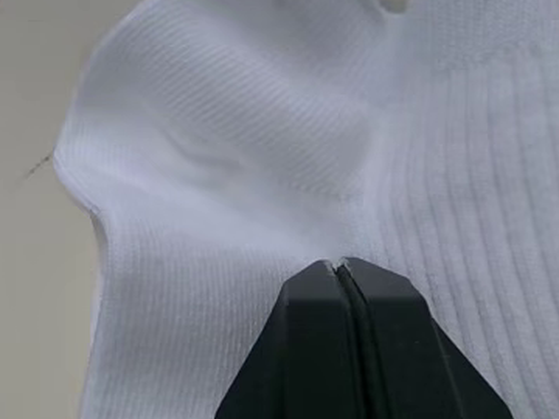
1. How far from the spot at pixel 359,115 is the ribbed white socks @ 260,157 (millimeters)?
roughly 23 mm
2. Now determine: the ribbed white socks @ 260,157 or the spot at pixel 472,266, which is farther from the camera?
The ribbed white socks @ 260,157.
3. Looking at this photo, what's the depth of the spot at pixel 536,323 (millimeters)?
Maybe 84 mm.
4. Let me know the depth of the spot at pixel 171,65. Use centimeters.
About 11.9 cm from the camera.
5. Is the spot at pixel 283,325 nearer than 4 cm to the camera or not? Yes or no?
no
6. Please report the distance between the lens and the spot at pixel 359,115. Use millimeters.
It's about 122 mm away.
